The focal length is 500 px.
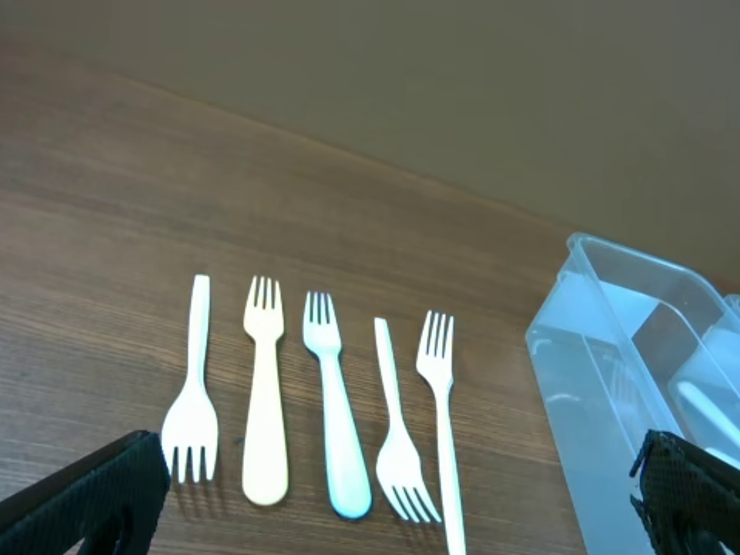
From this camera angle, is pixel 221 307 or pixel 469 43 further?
pixel 469 43

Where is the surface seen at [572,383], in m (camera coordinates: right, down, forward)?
(0.138, 0.072, 0.331)

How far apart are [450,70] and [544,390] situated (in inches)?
13.93

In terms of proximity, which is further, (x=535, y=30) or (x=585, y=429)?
(x=535, y=30)

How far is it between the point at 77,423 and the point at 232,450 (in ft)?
0.24

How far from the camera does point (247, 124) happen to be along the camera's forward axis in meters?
0.56

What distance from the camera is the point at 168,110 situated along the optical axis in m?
0.53

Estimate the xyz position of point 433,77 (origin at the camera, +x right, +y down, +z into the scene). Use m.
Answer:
(0.070, -0.217, 0.540)

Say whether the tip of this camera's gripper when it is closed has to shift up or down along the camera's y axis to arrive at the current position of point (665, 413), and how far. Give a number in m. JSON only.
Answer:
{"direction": "down", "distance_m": 0.033}

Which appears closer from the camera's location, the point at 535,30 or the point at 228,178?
the point at 228,178

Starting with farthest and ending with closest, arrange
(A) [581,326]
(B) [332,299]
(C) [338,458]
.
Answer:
(B) [332,299], (A) [581,326], (C) [338,458]

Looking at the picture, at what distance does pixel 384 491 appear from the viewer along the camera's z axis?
26.7cm

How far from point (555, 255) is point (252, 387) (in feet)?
1.30

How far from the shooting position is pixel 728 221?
2.022 feet

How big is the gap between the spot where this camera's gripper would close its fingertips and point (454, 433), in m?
0.23

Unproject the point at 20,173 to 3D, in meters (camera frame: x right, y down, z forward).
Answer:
(-0.254, -0.076, 0.382)

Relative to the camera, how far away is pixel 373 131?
58.0cm

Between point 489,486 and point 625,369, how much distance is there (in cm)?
10.5

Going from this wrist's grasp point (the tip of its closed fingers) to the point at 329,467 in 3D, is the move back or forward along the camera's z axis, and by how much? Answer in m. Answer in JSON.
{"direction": "forward", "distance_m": 0.172}

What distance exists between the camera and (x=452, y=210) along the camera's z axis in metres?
0.56

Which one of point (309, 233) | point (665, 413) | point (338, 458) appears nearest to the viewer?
point (665, 413)

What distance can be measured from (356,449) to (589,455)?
14.2cm

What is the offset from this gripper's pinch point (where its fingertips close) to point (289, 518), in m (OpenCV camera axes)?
(-0.045, 0.083, 0.149)

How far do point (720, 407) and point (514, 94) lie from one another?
1.213ft

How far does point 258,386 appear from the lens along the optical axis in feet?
0.97

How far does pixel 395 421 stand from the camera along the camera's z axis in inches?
12.01

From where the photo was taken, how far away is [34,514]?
0.221ft
